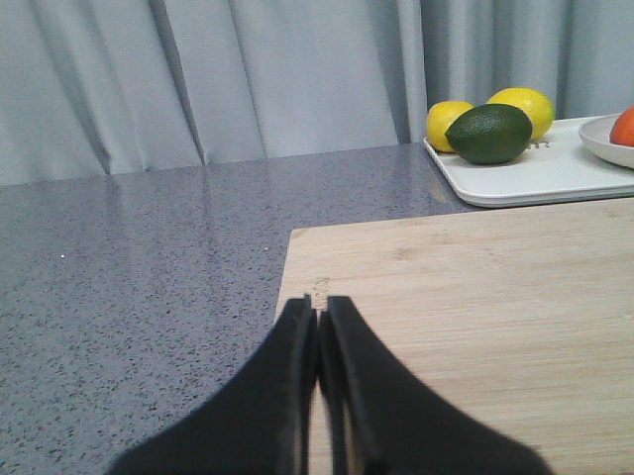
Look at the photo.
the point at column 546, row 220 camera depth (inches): 13.8
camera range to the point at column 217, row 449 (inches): 2.3
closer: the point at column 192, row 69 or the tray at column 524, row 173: tray at column 524, row 173
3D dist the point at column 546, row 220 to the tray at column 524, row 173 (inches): 6.2
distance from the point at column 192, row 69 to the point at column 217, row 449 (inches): 25.3
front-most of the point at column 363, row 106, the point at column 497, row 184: point at column 497, row 184
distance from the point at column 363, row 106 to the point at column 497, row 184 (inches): 10.0
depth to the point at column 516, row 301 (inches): 10.2
